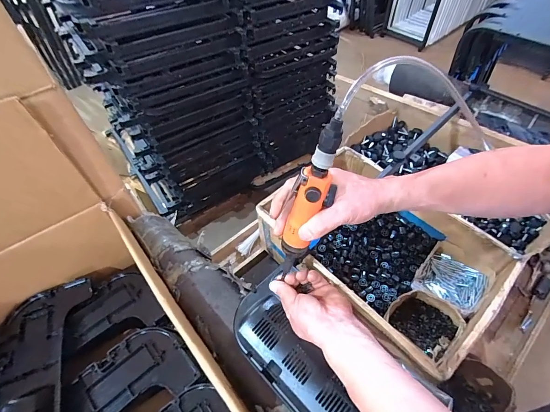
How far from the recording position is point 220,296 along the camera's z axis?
2.013 feet

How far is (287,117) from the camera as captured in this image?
166.1 centimetres

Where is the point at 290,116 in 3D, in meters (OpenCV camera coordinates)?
(0.087, -0.486, 1.664)

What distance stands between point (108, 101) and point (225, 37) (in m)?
0.742

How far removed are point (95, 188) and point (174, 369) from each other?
15.90 inches

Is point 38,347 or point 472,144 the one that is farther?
point 472,144

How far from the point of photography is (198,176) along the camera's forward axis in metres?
1.600

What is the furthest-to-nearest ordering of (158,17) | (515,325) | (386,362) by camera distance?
(158,17)
(515,325)
(386,362)

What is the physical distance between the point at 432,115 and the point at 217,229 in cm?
127.5

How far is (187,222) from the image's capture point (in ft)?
5.527

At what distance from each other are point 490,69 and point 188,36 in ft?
3.808

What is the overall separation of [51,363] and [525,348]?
103.1cm

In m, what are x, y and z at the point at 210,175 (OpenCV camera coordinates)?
(-0.331, -0.157, 1.625)

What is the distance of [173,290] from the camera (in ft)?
2.085

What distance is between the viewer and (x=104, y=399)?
0.596 m

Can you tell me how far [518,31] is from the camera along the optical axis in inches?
32.85

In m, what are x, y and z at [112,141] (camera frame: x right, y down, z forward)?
(-1.061, -0.423, 2.097)

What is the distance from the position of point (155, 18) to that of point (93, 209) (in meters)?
0.760

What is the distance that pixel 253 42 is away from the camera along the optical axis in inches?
48.89

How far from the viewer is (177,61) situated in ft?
3.902

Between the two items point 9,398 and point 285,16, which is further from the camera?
point 285,16

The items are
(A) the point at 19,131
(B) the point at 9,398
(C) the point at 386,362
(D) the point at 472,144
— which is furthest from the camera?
(D) the point at 472,144

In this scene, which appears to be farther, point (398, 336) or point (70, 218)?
point (70, 218)
